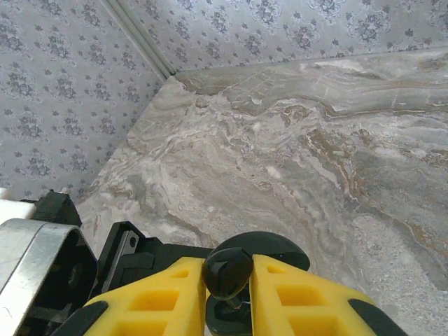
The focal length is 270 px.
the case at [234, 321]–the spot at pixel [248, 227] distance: 27.6 cm.
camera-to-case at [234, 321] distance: 11.3 cm.
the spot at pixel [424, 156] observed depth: 33.0 cm.
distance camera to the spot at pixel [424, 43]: 43.8 cm.
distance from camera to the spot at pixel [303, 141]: 42.9 cm.
